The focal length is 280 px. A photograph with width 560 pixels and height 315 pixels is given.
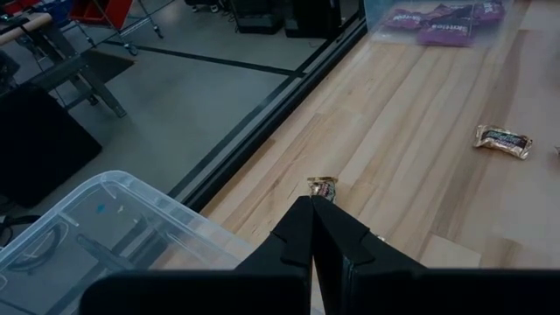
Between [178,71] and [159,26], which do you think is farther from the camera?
[159,26]

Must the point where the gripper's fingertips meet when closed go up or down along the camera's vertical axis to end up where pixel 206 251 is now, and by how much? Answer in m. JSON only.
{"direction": "down", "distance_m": 0.042}

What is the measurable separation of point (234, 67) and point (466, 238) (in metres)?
2.468

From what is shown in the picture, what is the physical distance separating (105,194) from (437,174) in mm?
334

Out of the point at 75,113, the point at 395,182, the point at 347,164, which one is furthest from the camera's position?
the point at 75,113

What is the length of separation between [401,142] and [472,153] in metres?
0.080

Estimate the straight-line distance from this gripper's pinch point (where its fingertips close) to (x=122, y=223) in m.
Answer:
0.219

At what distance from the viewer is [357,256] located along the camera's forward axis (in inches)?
2.44

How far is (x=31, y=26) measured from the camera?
176.9 centimetres

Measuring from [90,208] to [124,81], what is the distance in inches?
124.17

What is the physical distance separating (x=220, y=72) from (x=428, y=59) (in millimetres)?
2265

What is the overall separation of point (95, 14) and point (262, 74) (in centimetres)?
235.0

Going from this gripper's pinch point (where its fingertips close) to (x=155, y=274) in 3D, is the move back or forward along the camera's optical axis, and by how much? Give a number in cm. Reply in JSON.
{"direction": "back", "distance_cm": 7.4}

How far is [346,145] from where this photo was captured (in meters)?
0.385

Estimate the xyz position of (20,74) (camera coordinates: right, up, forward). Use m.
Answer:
(-2.590, 0.843, 2.780)

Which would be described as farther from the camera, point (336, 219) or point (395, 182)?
point (395, 182)

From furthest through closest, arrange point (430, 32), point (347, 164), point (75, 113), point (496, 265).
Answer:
point (75, 113), point (430, 32), point (347, 164), point (496, 265)

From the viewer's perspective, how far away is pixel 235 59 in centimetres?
259.5

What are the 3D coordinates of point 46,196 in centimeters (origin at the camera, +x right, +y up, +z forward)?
(-160.0, -24.9, 190.7)

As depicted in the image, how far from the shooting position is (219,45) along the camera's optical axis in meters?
2.906

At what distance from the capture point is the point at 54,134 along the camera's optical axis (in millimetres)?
1854

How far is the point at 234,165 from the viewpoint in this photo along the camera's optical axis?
0.403 meters

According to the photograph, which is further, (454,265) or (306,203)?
(454,265)

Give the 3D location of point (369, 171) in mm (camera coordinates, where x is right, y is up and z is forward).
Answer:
(108, -14, 347)

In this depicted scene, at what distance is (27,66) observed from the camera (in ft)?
9.459

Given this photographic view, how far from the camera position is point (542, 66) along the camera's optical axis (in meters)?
0.389

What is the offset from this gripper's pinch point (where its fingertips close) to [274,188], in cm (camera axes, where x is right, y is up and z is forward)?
(-2.0, -1.8, 25.7)
